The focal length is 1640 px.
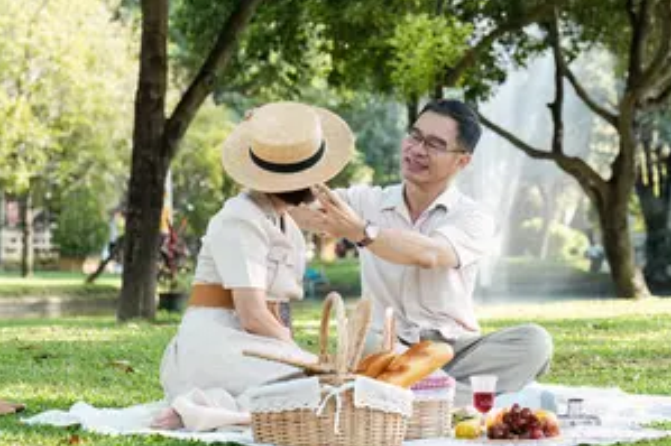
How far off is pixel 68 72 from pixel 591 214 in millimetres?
22105

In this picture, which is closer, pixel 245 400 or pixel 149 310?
pixel 245 400

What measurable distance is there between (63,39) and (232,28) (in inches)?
746

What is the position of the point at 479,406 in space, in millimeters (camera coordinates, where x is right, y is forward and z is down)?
(617, 7023, 791)

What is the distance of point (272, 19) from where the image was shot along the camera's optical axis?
22.0m

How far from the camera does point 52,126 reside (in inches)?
1413

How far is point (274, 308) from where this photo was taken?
714cm

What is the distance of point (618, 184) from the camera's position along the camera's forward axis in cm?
2192

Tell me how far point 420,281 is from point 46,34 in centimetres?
2790

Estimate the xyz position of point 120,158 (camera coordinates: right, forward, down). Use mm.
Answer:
(-5116, 39465, -1557)

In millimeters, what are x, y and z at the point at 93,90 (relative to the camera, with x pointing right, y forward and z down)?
(-5190, 35576, -2850)

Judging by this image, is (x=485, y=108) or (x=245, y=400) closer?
(x=245, y=400)

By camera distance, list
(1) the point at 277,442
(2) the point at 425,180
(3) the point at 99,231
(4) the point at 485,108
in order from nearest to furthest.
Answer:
(1) the point at 277,442 → (2) the point at 425,180 → (4) the point at 485,108 → (3) the point at 99,231

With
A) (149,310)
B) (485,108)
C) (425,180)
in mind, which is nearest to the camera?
(425,180)

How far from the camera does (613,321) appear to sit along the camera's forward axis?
1499 cm

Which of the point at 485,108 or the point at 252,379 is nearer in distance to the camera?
the point at 252,379

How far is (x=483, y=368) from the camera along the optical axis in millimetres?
7481

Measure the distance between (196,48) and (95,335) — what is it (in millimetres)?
11335

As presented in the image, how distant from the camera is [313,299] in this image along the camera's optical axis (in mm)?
37348

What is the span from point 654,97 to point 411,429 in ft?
57.4

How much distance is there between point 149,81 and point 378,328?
8.98 m

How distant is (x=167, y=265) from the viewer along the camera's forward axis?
25801 millimetres

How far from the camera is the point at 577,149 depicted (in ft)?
146
